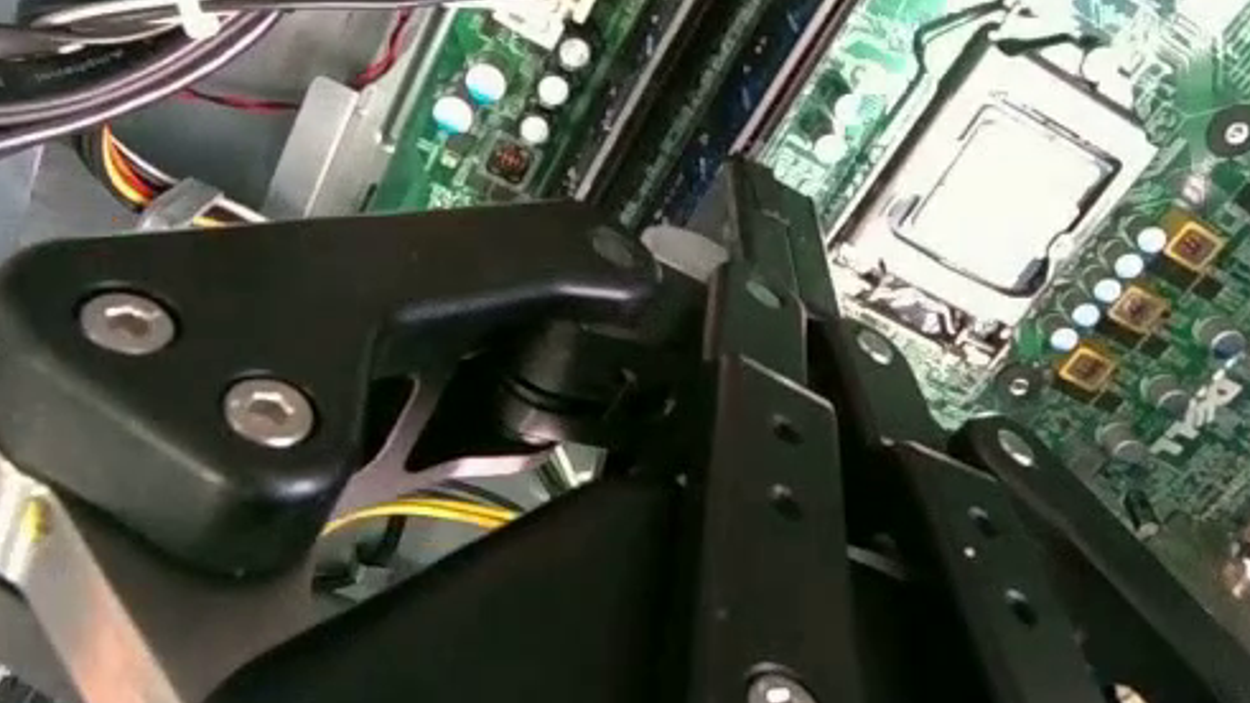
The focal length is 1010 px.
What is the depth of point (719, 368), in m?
0.098
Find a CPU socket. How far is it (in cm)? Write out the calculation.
Pixel: (1019, 159)
Opposite edges: (926, 292), (1073, 81)
Size in pixels = sqrt((1073 - 926)^2 + (292 - 81)^2) = 257 px
Actual size: about 5.4 cm
Depth = focal length * actual size / size in pixels = 1010 * 5.4 / 257 = 21.2 cm
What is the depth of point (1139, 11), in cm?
20.2
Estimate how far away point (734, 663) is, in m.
0.065
